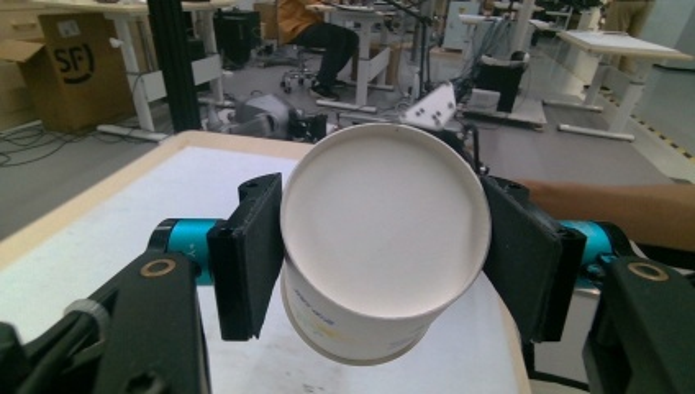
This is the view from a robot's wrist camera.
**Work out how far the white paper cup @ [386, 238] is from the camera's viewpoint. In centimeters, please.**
~9 cm

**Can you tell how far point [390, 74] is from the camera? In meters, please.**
~3.16 m

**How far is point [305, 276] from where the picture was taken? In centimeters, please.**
~8 cm

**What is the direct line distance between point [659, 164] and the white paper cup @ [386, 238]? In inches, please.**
~112 in

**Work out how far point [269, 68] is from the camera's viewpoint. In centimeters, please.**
~371 cm

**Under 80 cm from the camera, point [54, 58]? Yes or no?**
no

